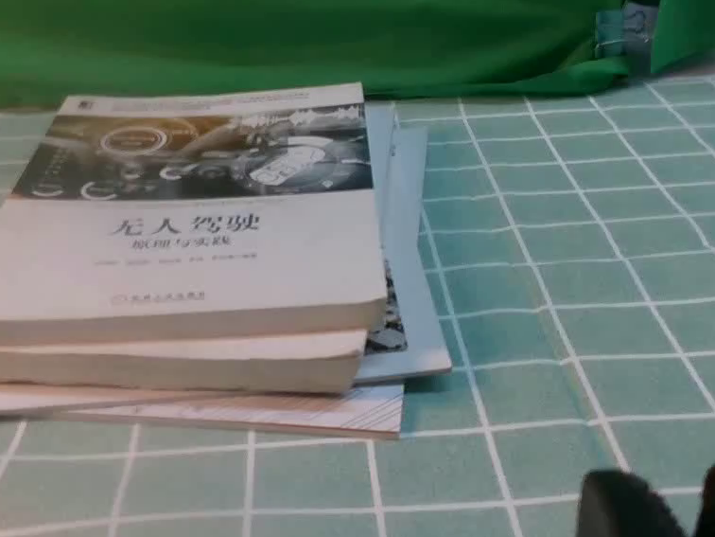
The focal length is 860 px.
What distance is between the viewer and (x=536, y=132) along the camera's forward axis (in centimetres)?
54.8

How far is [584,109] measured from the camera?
22.50 inches

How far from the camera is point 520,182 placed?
0.49 metres

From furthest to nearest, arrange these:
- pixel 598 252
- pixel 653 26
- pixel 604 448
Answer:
pixel 653 26 > pixel 598 252 > pixel 604 448

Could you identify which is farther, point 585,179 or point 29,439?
point 585,179

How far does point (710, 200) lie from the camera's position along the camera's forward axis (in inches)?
18.06

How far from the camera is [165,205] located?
0.40 meters

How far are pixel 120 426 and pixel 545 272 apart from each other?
8.20 inches

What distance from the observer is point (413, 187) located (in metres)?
0.48

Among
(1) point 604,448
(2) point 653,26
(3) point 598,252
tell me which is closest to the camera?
(1) point 604,448

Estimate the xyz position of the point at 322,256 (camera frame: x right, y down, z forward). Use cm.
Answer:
(-1.4, -0.5, 34.9)

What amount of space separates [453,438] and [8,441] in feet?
0.57

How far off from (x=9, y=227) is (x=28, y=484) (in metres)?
0.13

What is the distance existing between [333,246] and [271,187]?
0.206ft

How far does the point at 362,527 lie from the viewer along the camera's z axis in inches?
11.33

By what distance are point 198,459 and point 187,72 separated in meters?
0.37

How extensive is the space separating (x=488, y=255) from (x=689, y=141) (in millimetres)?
174

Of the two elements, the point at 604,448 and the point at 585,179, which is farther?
the point at 585,179

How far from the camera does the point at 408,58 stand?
0.59 metres

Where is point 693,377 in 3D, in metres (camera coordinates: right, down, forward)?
(0.134, 0.044, 0.343)

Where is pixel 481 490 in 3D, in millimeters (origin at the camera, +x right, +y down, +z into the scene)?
(44, 78, 299)

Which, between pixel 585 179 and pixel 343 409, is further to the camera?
pixel 585 179

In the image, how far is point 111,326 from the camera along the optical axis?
32.8 centimetres
